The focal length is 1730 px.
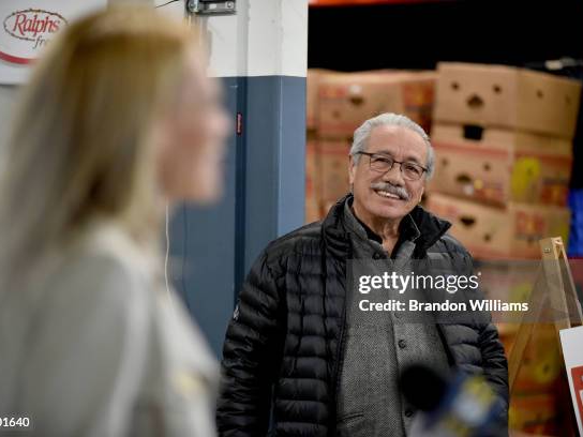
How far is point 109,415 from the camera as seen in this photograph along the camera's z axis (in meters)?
1.75

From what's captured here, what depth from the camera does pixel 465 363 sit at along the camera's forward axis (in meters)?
4.90

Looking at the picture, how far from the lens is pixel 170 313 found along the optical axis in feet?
6.29

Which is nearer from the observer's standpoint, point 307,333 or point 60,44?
point 60,44

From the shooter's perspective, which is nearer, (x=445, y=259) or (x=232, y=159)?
(x=445, y=259)

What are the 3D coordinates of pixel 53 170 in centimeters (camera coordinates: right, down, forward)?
(-25, -5, 185)

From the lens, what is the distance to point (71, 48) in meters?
1.94

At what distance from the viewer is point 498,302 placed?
638cm

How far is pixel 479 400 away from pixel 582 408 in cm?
416

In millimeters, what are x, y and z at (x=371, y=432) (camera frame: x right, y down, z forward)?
(219, 587, 4764)

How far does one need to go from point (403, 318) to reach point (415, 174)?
49 cm

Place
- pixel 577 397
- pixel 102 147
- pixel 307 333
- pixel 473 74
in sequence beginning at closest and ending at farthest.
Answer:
1. pixel 102 147
2. pixel 307 333
3. pixel 577 397
4. pixel 473 74

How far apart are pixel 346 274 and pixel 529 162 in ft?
12.0

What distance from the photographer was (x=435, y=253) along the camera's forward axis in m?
5.08

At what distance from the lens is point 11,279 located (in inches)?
72.9

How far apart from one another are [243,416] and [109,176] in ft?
10.4

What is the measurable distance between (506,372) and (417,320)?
413 mm

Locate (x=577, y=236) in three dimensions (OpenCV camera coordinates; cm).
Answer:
(145, 9, 881)

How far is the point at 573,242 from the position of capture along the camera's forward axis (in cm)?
884

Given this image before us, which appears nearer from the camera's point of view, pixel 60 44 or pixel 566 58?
pixel 60 44

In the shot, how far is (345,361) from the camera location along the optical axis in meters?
4.79

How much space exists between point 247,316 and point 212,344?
157 centimetres

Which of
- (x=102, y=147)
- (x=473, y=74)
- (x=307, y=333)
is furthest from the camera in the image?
(x=473, y=74)
